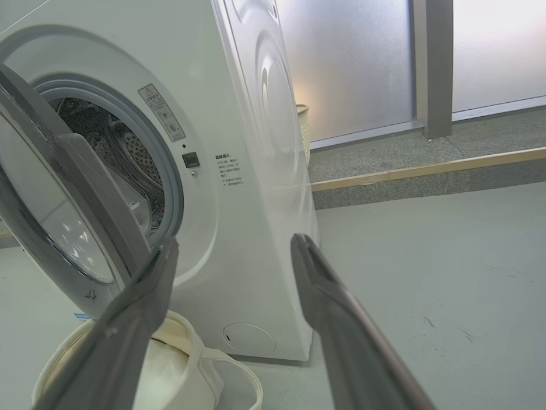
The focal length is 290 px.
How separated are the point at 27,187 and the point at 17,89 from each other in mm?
363

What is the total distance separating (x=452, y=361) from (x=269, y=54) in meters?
0.68

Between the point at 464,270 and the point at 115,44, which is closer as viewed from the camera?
the point at 115,44

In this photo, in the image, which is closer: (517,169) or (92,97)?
(92,97)

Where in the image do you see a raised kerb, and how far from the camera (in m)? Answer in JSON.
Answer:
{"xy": [446, 166], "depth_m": 1.060}

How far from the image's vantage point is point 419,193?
1.12 m

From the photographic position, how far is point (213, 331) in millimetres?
610

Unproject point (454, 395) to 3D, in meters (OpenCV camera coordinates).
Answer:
(0.319, 0.337, 0.541)

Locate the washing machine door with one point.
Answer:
[38,187]

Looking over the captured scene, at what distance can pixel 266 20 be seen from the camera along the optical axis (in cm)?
52.5

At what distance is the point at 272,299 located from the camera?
52.7 cm

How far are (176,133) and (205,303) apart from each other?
34.2 centimetres

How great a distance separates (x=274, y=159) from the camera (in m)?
0.50

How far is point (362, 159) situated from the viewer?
48.43 inches

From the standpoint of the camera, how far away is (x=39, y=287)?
46.26 inches

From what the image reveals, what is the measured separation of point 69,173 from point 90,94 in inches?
9.28

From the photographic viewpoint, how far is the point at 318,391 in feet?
1.91

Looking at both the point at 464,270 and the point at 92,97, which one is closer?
the point at 92,97

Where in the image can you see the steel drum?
(119, 151)

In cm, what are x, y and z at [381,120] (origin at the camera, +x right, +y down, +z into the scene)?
(47.9, -38.0, 135.3)
